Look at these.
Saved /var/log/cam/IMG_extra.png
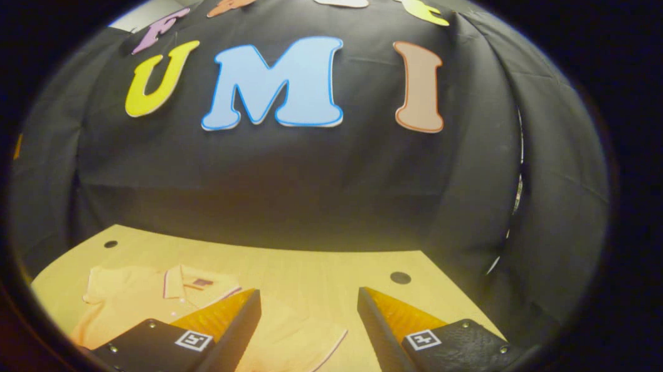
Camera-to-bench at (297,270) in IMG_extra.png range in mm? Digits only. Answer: 408
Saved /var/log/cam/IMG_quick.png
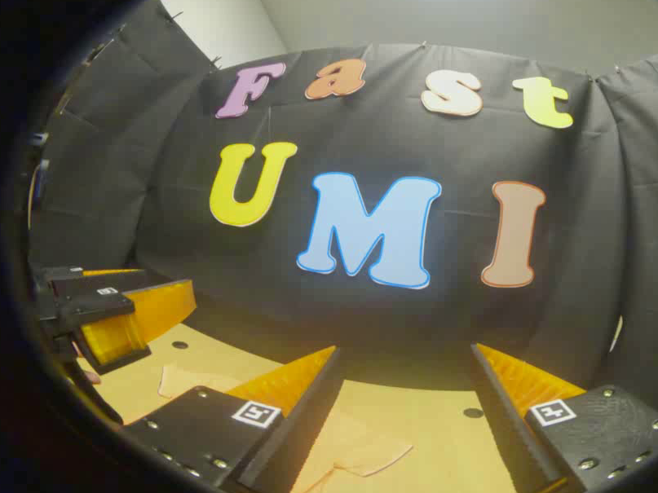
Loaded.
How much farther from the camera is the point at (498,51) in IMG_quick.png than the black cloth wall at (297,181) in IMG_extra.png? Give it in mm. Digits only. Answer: 75
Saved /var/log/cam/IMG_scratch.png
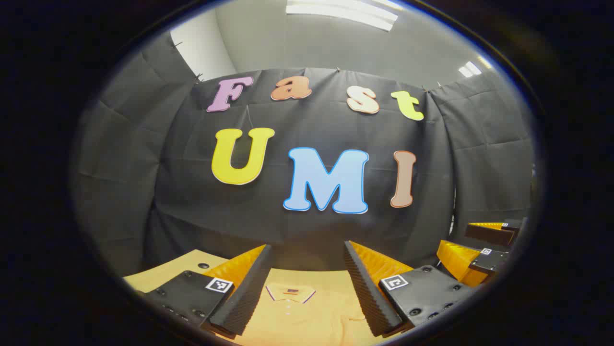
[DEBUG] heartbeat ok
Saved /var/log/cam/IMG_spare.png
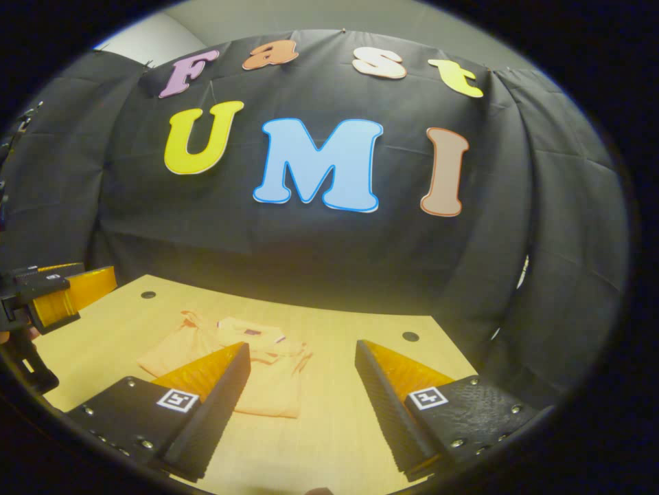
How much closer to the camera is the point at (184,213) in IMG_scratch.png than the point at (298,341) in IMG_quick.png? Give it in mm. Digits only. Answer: 207
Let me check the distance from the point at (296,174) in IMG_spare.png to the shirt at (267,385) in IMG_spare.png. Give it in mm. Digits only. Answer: 563
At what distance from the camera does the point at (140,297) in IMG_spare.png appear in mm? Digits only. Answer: 475
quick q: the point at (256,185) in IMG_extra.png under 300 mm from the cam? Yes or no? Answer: no
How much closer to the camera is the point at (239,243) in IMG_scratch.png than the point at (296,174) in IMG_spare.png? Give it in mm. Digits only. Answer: 102
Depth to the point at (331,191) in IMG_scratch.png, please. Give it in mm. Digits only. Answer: 472
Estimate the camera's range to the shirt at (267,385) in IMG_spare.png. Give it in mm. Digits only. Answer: 302
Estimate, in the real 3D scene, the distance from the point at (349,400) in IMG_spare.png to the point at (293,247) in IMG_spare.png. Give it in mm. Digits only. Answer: 460
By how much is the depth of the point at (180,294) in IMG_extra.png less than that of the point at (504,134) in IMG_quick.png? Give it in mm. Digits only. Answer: 273
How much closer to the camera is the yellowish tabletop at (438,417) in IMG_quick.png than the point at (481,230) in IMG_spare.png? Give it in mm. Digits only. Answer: 128
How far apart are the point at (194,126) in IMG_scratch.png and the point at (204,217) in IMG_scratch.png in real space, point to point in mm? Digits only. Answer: 421
